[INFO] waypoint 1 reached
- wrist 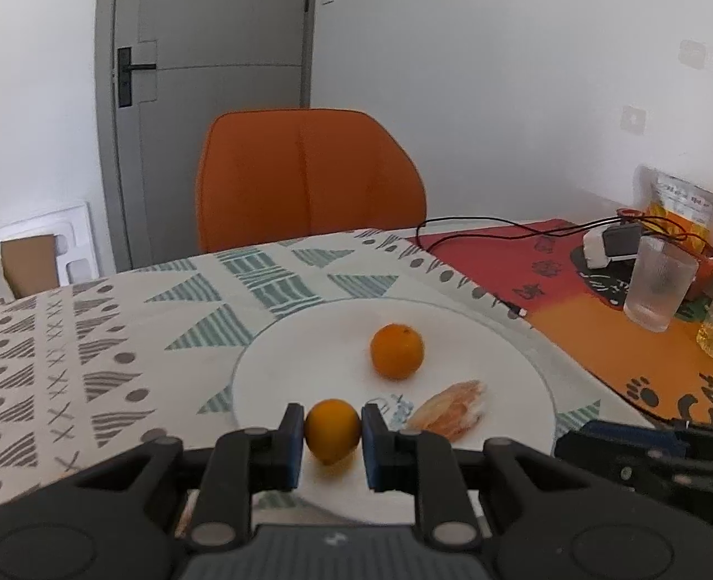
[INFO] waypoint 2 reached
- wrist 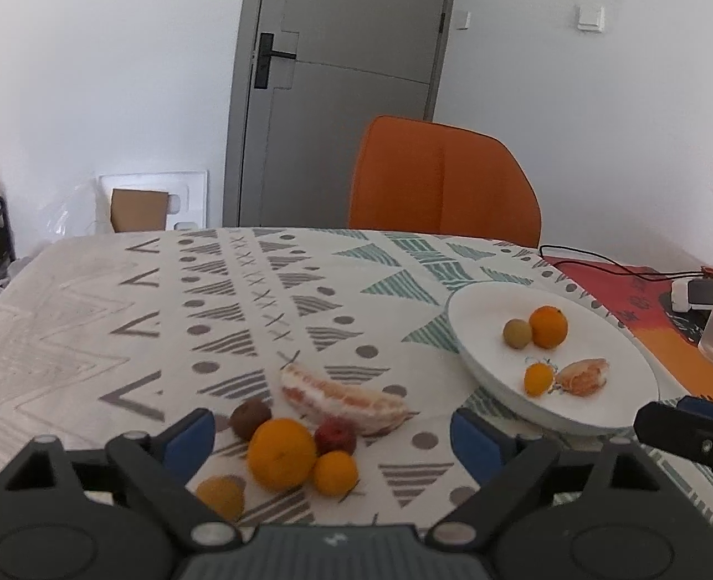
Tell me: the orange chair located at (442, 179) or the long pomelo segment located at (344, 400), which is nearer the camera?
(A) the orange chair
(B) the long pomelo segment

B

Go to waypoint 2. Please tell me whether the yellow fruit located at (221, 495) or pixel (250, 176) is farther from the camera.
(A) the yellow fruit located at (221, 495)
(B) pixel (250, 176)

B

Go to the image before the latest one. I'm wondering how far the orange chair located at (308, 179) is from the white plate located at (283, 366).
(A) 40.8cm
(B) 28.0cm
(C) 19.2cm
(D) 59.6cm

D

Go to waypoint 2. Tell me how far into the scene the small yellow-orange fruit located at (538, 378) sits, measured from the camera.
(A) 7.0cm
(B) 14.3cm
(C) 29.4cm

C

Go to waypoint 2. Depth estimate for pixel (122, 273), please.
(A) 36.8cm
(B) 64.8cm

A

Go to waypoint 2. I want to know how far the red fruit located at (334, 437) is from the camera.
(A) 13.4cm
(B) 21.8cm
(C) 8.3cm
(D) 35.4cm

B

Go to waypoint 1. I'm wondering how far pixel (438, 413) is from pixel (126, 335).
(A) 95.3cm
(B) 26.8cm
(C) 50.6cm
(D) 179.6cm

B

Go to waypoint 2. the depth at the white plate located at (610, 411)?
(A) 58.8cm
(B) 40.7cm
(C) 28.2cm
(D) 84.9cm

C

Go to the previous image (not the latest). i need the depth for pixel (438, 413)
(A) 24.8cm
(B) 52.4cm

A

